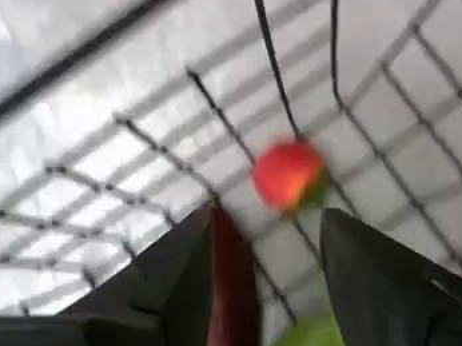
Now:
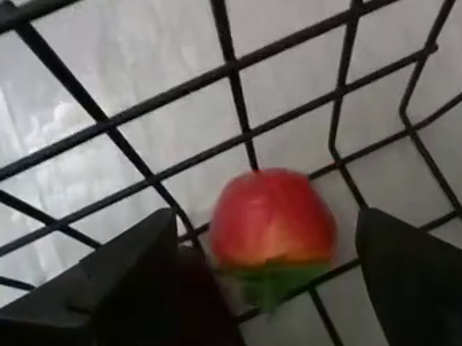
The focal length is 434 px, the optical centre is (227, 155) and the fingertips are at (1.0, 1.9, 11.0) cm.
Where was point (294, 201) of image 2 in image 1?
[299, 161]
